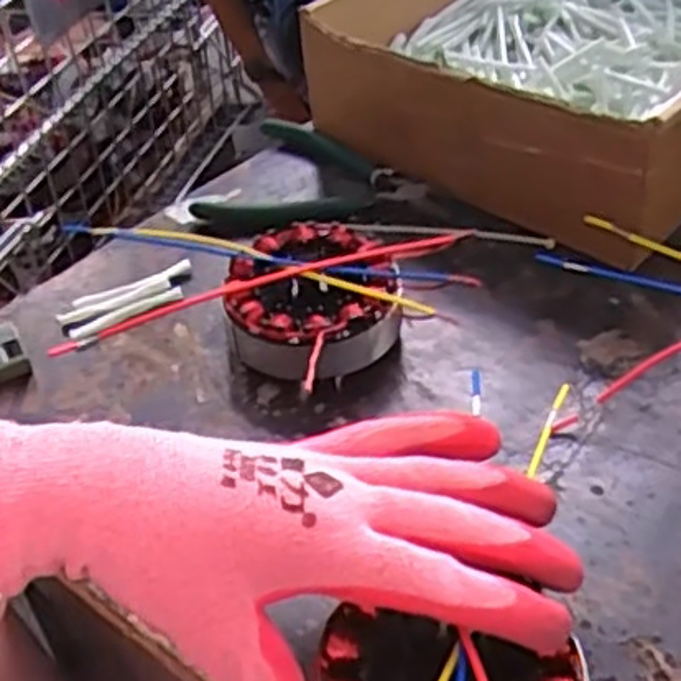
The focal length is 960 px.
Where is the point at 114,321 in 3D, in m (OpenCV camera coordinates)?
(-0.117, -0.010, 0.507)

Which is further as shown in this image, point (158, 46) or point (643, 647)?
point (158, 46)

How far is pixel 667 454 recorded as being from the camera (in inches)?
16.56

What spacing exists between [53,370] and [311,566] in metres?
0.227

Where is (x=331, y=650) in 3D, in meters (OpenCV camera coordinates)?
(-0.003, 0.101, 0.325)

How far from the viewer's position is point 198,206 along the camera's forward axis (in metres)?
0.563

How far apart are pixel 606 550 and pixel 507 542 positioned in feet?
0.266

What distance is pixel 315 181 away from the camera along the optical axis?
58.7 centimetres

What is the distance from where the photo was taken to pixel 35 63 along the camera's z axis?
4.495ft

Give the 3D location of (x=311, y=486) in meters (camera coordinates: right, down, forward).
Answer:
(-0.009, 0.047, 0.316)

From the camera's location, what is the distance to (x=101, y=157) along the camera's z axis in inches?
48.85

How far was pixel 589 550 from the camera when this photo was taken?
0.388 meters

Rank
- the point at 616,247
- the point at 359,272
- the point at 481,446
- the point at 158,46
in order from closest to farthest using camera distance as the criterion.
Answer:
the point at 481,446 → the point at 359,272 → the point at 616,247 → the point at 158,46

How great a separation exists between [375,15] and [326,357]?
279 millimetres

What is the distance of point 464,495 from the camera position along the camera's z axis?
1.099 feet

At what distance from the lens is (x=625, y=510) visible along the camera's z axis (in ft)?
1.318

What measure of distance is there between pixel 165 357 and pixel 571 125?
0.235 metres

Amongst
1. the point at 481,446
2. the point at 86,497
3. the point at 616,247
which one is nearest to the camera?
the point at 86,497

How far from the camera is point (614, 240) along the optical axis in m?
0.513

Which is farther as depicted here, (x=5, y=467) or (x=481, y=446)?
(x=481, y=446)

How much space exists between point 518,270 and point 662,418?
0.400 ft

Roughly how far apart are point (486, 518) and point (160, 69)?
1.124 m

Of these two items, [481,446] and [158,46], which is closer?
[481,446]
